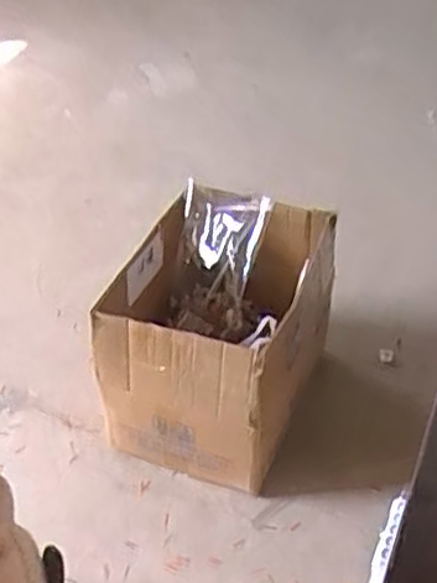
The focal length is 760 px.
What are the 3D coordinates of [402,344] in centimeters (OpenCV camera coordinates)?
(35.5, 10.6, 147.7)

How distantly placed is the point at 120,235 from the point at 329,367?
598 mm

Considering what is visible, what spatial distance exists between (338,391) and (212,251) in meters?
0.333

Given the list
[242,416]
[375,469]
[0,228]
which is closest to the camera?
[242,416]

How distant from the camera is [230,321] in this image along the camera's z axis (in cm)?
130.9

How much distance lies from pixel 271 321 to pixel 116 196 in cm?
76.5

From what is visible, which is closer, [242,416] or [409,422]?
[242,416]

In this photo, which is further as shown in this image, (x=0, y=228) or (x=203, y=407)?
(x=0, y=228)

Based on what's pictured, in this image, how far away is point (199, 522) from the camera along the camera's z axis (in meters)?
1.185

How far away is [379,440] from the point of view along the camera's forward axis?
1291mm

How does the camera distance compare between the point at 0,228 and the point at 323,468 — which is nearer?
the point at 323,468

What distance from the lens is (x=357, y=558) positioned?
1130 millimetres

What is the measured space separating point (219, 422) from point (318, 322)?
1.047 feet

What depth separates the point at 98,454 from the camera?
1.277 metres

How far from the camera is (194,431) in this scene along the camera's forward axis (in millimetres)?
1162

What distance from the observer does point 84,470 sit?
1257 mm

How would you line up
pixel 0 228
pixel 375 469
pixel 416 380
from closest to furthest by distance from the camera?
pixel 375 469
pixel 416 380
pixel 0 228

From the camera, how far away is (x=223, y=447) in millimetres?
1160

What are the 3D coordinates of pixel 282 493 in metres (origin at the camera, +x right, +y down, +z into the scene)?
(0.110, 0.343, 1.261)

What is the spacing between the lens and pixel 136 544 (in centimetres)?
115.6

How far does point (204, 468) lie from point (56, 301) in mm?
552

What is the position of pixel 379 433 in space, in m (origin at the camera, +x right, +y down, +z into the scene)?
(0.278, 0.246, 1.297)

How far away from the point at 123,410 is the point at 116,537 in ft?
0.668
